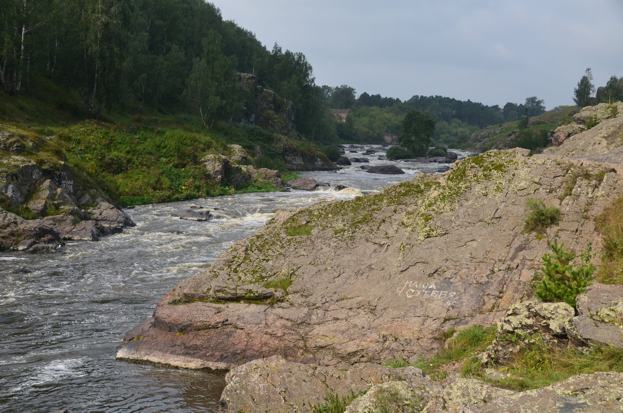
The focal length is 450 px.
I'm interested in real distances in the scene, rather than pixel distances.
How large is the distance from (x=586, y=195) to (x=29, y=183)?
2836 cm

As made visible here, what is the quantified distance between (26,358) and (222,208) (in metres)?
24.0

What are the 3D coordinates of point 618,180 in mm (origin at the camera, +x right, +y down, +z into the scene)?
(6909, -584, 10141)

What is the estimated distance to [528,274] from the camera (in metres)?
9.71

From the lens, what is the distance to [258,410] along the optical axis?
7.41m

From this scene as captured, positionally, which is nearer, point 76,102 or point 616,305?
point 616,305

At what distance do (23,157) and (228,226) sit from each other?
13147mm

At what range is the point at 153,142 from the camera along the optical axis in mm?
45438

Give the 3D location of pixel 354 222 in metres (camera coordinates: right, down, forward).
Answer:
(1.19, 0.45, 12.55)

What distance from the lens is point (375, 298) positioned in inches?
413

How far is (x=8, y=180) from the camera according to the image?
25797 mm

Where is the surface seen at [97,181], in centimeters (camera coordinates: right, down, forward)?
(-1638, -195, 3447)

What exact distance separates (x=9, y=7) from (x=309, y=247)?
1742 inches

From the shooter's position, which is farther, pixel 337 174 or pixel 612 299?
pixel 337 174

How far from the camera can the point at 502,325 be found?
745 cm

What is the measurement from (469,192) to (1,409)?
1149 cm

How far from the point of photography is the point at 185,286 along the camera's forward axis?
39.4 feet

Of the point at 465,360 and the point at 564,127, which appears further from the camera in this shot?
the point at 564,127

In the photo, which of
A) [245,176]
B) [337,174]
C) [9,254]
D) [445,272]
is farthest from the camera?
[337,174]

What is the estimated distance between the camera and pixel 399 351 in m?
9.38

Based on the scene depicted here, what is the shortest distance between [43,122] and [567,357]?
46464 millimetres

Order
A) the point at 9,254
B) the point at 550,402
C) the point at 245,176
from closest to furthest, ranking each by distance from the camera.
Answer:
the point at 550,402 < the point at 9,254 < the point at 245,176

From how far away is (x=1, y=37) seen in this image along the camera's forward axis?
40.2 m
